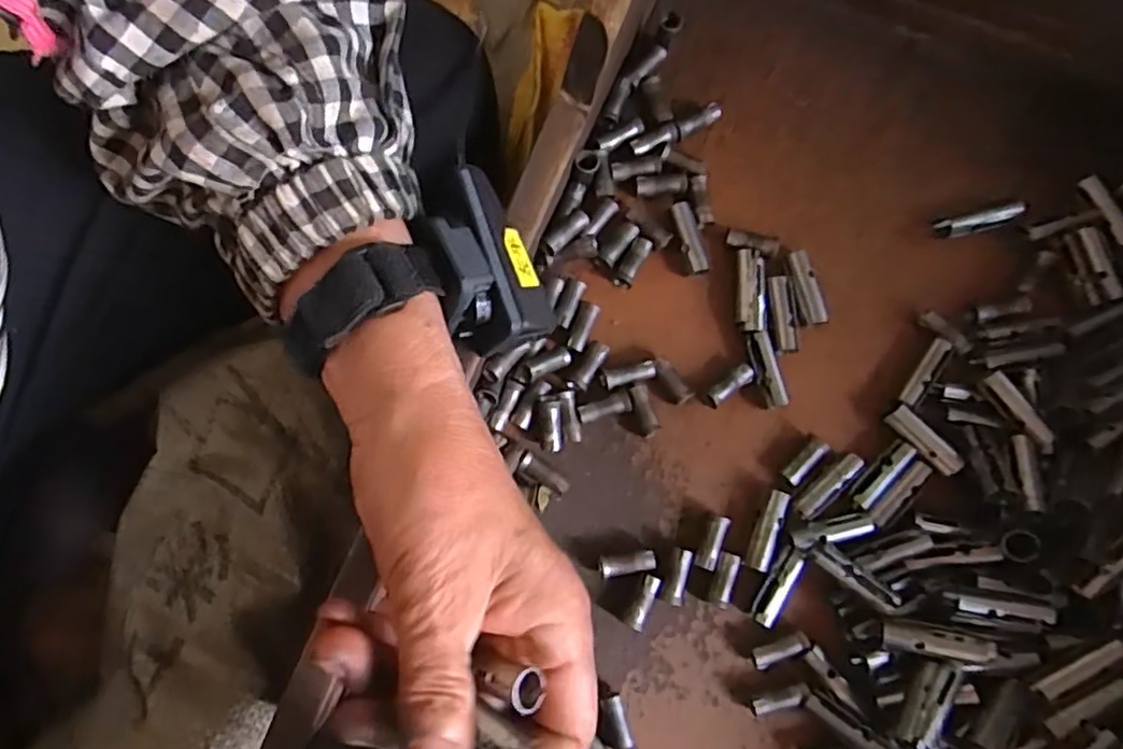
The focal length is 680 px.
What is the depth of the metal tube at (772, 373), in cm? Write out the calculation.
Edges: (758, 331), (780, 407)
Actual size ≈ 3.8 cm
Size in pixels = √((780 - 758)² + (407 - 331)²) = 79 px
Distance from the camera = focal length · actual size / size in pixels = 680 · 3.8 / 79 = 32.7 cm
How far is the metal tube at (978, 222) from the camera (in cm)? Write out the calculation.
Edges: (933, 232), (1027, 208)
Actual size ≈ 4.7 cm
Size in pixels = √((1027 - 933)² + (232 - 208)²) = 97 px
Distance from the camera = focal length · actual size / size in pixels = 680 · 4.7 / 97 = 32.9 cm
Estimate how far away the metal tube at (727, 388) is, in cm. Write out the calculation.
Edges: (706, 401), (753, 368)
Actual size ≈ 2.7 cm
Size in pixels = √((753 - 706)² + (401 - 368)²) = 57 px
Distance from the camera = focal length · actual size / size in pixels = 680 · 2.7 / 57 = 32.2 cm
